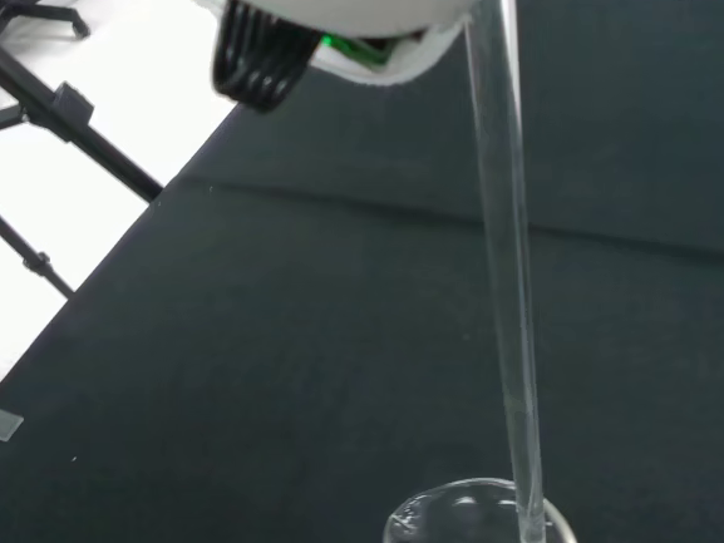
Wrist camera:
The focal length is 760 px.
- How far away from the viewer does point [252, 309] sit? Round it.
- It's about 53 centimetres away.
- Is point [69, 425] at less than 20 centimetres from the camera?
- nope
- Which has the larger distance to the camera, point [250, 370] or point [646, 518]?
- Probably point [250, 370].
- point [72, 240] vs point [607, 253], which is further away
- Point [72, 240] lies farther out.
- What's the camera depth reading for point [54, 454]? Round it.
- The camera is 48 centimetres from point [54, 454].
- What's the 3D distance point [252, 309] to point [646, 518]? Round it.
- Close to 28 centimetres.
